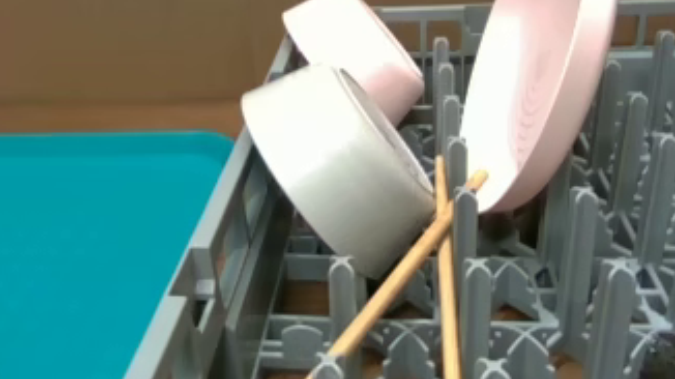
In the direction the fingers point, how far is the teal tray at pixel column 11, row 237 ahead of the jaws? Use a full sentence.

The teal tray at pixel column 11, row 237 lies ahead of the gripper tips, along the gripper axis, by 12.5 inches.

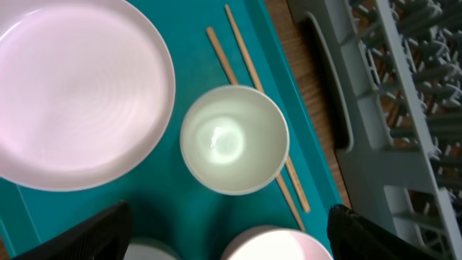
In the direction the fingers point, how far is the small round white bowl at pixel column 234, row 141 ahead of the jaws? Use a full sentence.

The small round white bowl at pixel column 234, row 141 lies ahead of the gripper tips, along the gripper axis, by 4.0 inches.

